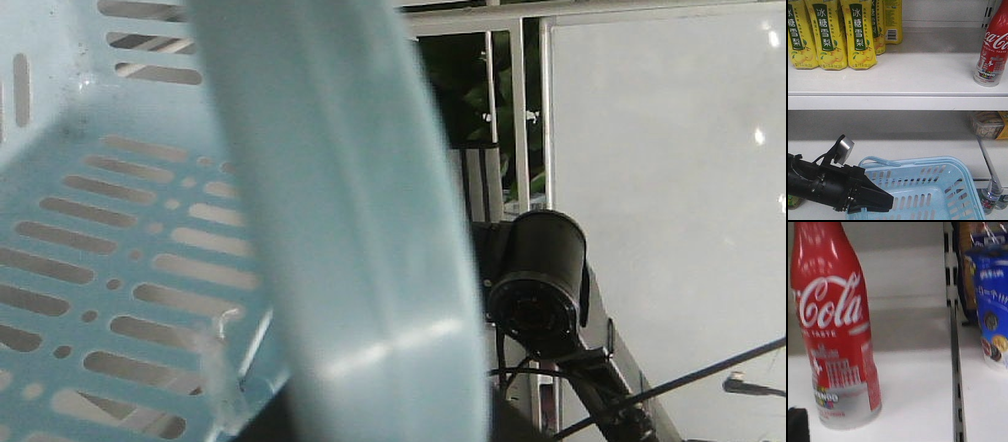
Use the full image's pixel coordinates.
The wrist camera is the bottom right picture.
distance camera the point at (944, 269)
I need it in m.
Roughly 0.549 m.
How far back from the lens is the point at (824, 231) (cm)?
Roughly 24.6 cm.
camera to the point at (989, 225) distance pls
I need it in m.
Roughly 0.443 m.
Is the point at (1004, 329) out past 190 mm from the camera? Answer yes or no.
Yes.
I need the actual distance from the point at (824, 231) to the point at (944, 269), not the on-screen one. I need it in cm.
Roughly 32.6 cm.
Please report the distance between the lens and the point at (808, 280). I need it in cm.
Roughly 24.5 cm.
